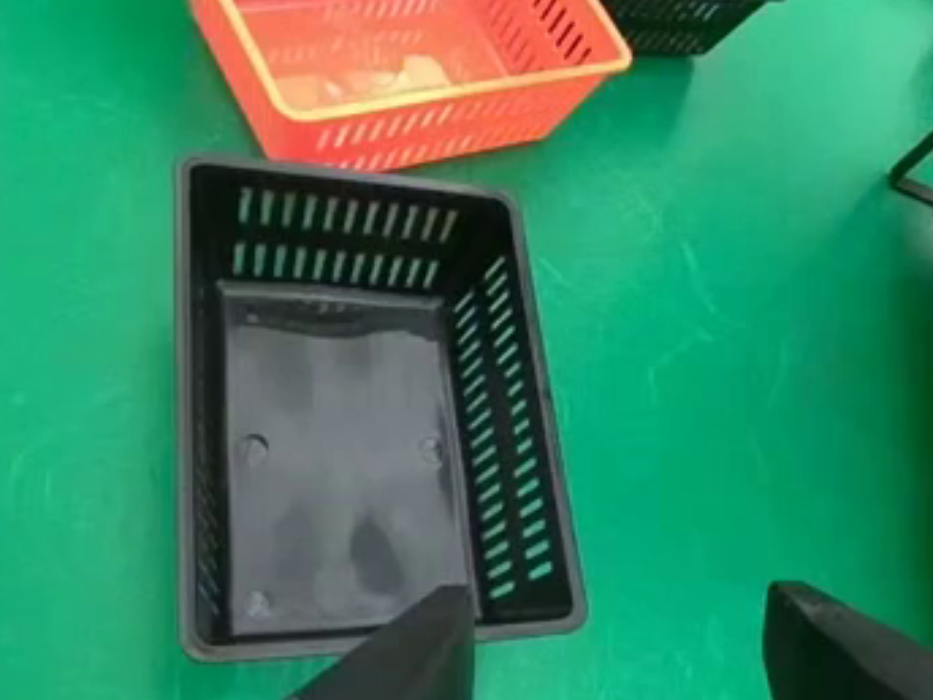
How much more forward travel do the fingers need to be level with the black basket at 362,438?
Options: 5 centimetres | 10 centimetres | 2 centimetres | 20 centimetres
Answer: 20 centimetres
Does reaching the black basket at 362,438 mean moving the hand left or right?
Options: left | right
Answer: left
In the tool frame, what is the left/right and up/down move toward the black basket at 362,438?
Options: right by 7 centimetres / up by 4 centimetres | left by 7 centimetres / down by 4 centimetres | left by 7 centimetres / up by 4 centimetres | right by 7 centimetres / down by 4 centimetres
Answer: left by 7 centimetres / down by 4 centimetres
